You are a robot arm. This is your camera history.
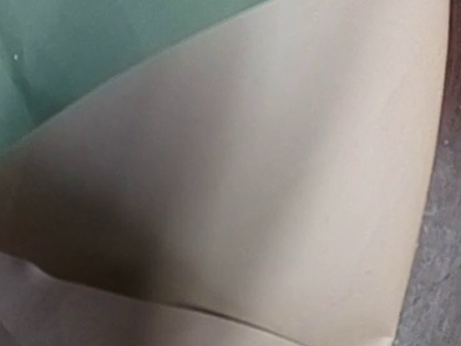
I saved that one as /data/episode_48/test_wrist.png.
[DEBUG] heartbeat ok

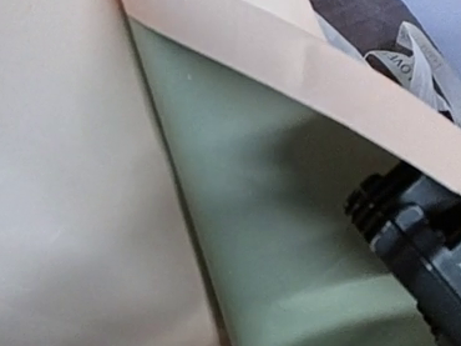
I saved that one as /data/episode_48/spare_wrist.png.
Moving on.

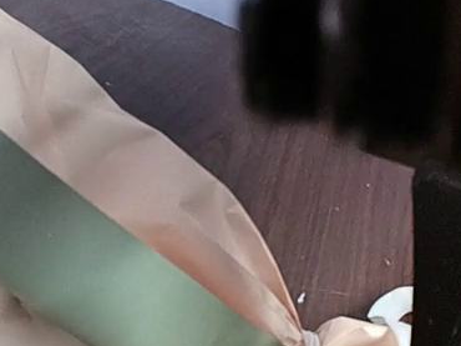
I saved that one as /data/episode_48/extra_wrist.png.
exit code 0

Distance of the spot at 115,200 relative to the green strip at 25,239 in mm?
About 83 mm.

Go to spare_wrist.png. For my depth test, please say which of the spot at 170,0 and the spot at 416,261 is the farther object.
The spot at 170,0 sits farther back.

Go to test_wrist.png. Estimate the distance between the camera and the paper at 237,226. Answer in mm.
About 91 mm.

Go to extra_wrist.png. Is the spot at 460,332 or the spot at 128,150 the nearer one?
The spot at 460,332, I think.

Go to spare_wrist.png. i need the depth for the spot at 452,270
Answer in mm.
Approximately 71 mm.

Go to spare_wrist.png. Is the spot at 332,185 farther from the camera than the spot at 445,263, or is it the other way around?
The farther one is the spot at 332,185.

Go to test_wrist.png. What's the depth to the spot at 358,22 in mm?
98 mm from the camera.

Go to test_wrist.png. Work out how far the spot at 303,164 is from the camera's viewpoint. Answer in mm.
Approximately 92 mm.

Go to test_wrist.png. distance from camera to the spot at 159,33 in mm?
Approximately 108 mm.

